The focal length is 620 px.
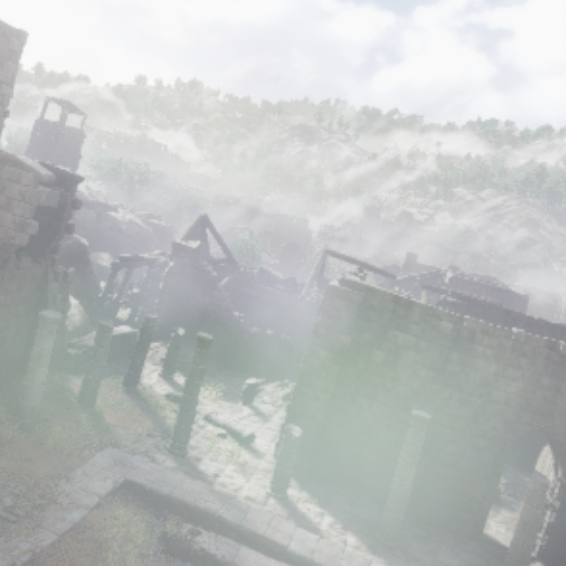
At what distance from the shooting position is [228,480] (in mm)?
19651

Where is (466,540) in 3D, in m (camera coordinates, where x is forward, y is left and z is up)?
(20.90, -5.85, -8.14)

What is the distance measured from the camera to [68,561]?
1370 cm

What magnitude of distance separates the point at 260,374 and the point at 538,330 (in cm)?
1361

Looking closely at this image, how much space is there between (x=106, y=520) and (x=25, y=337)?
7870mm

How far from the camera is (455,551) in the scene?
19825 mm

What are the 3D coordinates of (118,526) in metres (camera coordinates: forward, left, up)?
(15.00, 3.92, -5.70)

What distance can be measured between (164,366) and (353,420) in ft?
32.3

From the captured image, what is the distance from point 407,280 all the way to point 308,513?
134 ft

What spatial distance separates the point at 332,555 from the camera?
16633mm

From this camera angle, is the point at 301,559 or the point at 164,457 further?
the point at 164,457

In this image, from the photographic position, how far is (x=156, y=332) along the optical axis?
105 ft

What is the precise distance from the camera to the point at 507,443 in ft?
68.3

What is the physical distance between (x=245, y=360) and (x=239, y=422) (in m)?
7.85

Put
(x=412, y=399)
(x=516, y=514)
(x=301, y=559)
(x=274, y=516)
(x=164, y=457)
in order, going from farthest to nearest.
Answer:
(x=516, y=514)
(x=412, y=399)
(x=164, y=457)
(x=274, y=516)
(x=301, y=559)

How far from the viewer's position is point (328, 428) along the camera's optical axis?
2209cm

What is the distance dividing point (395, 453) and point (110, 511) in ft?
32.5

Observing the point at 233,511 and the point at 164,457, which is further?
the point at 164,457

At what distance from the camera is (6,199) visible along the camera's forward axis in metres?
17.1

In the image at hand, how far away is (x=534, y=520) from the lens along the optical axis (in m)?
17.8

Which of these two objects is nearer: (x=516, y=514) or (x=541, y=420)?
(x=541, y=420)

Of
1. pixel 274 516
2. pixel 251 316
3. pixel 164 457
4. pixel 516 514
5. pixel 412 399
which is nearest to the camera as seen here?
pixel 274 516

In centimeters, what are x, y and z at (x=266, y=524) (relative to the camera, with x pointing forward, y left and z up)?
(1705, 47, -635)
